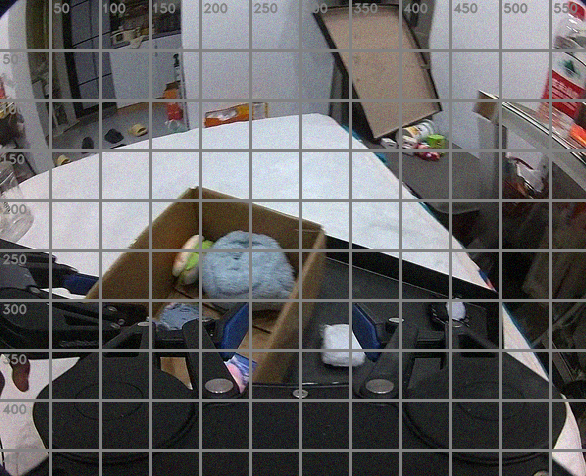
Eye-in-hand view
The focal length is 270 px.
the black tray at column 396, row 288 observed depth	0.317 m
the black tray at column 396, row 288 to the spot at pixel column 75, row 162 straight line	0.830 m
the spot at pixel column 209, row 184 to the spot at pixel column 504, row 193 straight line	0.605 m
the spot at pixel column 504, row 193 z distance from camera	0.470 m
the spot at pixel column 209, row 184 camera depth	0.461 m
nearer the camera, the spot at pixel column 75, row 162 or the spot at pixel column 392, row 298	The spot at pixel column 392, row 298
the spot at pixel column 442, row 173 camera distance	0.619 m
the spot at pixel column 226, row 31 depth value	1.109 m
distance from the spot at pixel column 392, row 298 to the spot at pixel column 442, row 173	0.469 m
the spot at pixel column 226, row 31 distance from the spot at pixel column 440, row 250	1.488 m
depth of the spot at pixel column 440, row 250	0.358 m
